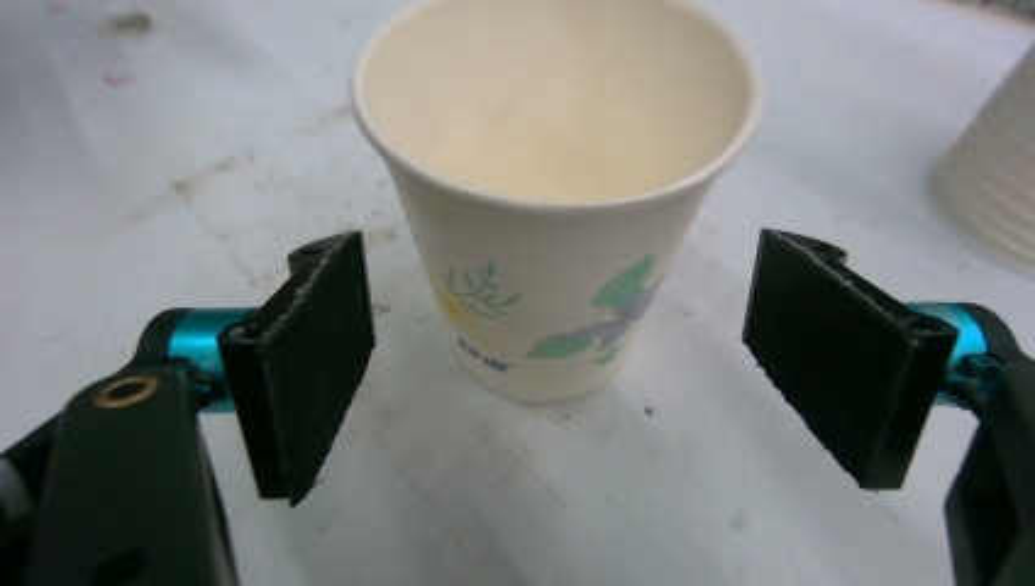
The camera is 13 centimetres above the tabletop.
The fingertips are 4 centimetres off the tabletop.
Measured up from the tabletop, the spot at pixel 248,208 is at 0 centimetres.
